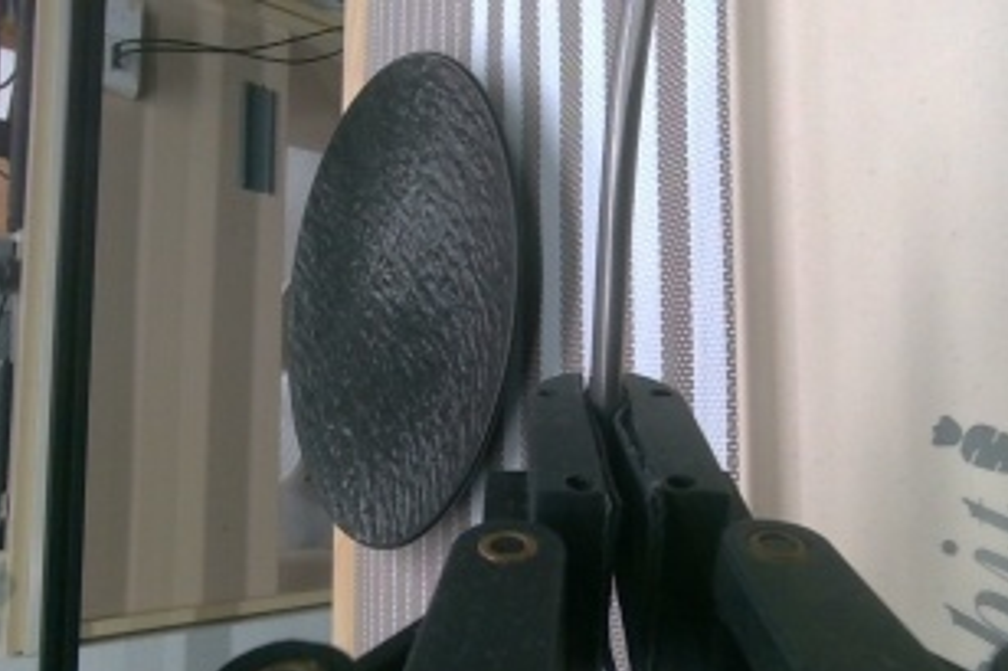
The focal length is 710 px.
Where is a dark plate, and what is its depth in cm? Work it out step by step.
Position in the image: (400, 302)
Endpoints: (402, 60), (402, 544)
Size in the image = 544 − 60 = 484 px
Real size ≈ 20.0 cm
Depth = focal length × real size / size in the image = 710 × 20.0 / 484 = 29.3 cm
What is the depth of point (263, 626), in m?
1.28
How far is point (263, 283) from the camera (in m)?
1.35
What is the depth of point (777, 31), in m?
0.18
